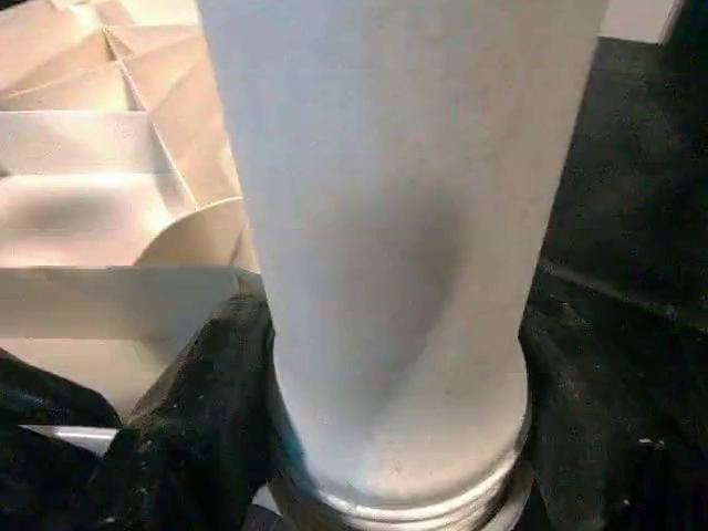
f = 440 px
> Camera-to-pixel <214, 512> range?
Depth: 6.6 cm.
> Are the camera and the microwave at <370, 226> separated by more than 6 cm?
This photo doesn't show any microwave.
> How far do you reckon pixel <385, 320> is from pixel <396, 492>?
My estimate is 3.8 cm.
